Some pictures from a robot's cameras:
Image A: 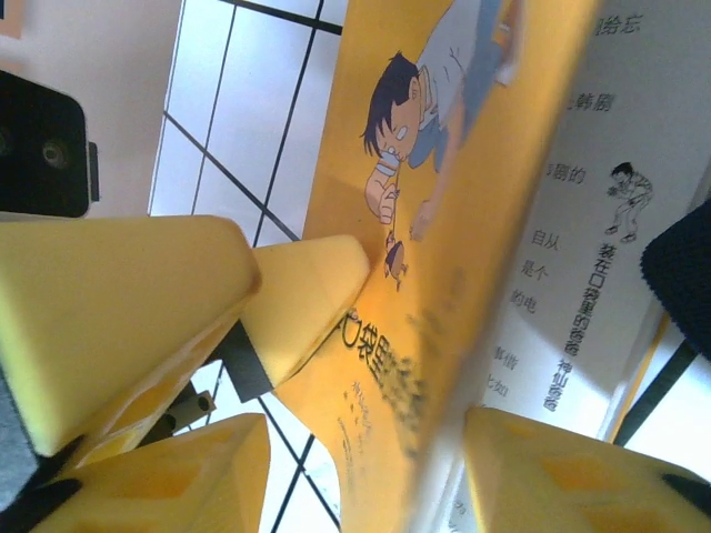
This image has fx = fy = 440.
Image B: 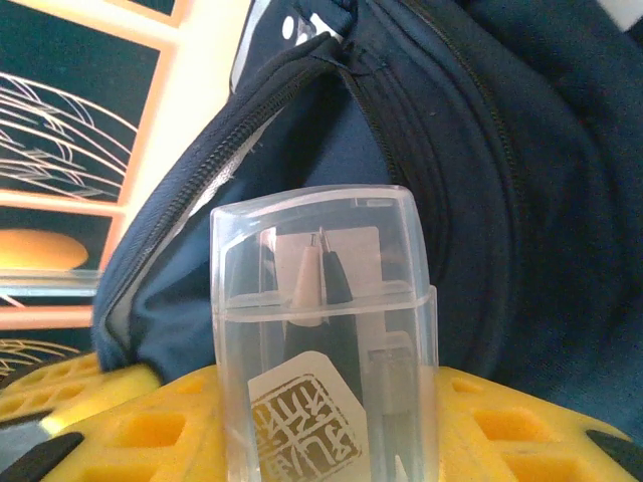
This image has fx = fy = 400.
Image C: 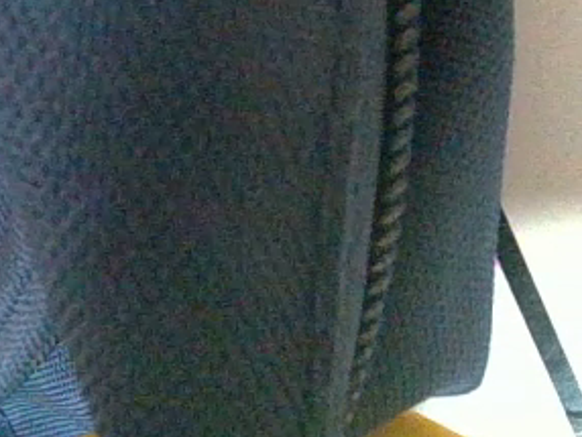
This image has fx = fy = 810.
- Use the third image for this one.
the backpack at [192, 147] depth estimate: 5.9 cm
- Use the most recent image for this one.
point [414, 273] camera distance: 8.1 cm
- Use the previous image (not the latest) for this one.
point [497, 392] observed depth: 7.5 cm
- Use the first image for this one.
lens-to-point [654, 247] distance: 10.2 cm
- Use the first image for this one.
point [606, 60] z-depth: 11.5 cm
